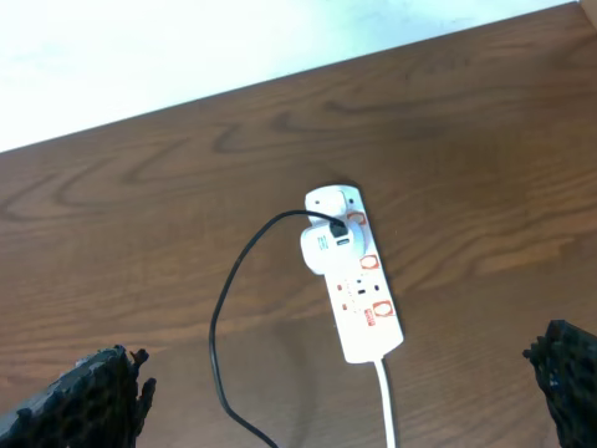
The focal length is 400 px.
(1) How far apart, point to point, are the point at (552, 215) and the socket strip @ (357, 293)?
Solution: 10.0 in
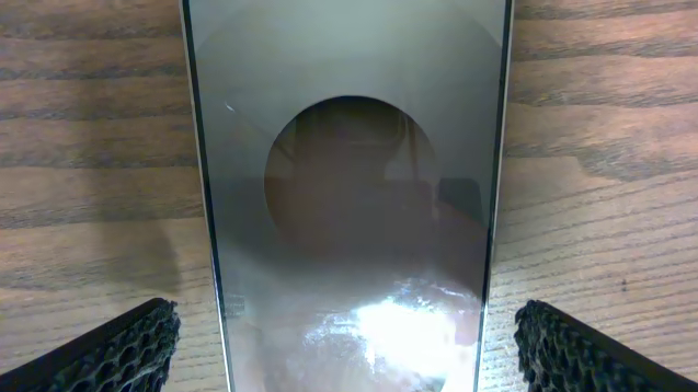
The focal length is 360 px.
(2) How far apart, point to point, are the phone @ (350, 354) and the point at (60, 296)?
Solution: 3.5 in
